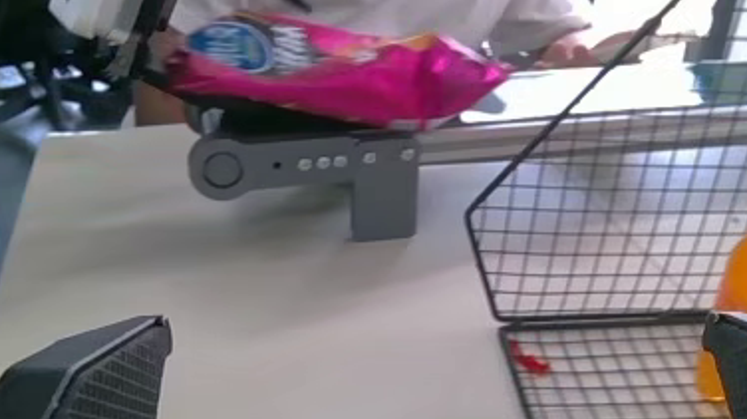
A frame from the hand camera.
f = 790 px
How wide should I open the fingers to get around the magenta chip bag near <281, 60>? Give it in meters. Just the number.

0.049

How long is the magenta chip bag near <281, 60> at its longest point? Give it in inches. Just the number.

7.1

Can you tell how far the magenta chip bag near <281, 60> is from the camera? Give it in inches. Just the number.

17.1

